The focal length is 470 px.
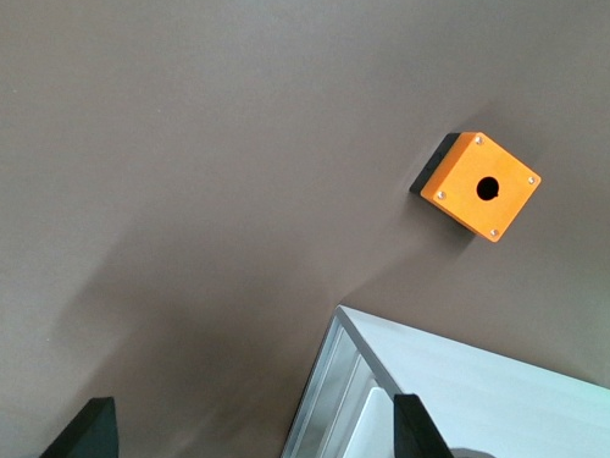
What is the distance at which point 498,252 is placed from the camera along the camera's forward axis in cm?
51.1

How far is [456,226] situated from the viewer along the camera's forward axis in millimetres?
499

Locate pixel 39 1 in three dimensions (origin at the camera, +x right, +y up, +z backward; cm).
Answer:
(-23.5, 20.1, -40.7)

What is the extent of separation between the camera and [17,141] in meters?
0.426

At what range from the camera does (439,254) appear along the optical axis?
502mm

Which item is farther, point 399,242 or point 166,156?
point 399,242

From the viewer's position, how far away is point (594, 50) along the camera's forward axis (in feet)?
1.578

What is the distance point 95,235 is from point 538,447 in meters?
0.405

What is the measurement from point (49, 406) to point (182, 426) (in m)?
0.140

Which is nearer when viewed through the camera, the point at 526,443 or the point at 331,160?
the point at 526,443

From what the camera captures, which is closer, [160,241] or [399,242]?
[160,241]

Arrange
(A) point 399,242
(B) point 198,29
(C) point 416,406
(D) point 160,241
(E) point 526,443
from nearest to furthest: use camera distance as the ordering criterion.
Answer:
(C) point 416,406, (E) point 526,443, (B) point 198,29, (D) point 160,241, (A) point 399,242

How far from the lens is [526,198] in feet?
1.434

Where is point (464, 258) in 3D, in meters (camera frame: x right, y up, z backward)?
(0.168, -0.031, -0.507)

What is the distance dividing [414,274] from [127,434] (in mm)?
351

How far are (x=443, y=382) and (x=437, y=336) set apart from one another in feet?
0.516

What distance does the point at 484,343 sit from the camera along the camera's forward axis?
1.741 feet

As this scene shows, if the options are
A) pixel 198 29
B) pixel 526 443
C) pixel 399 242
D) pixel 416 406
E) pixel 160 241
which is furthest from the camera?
pixel 399 242

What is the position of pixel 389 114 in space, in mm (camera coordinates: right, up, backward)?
(83, 112, -467)

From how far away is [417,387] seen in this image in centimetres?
32.9

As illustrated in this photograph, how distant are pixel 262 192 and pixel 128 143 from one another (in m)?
0.135

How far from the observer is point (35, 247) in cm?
44.6

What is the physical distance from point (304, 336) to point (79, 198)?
0.869 feet
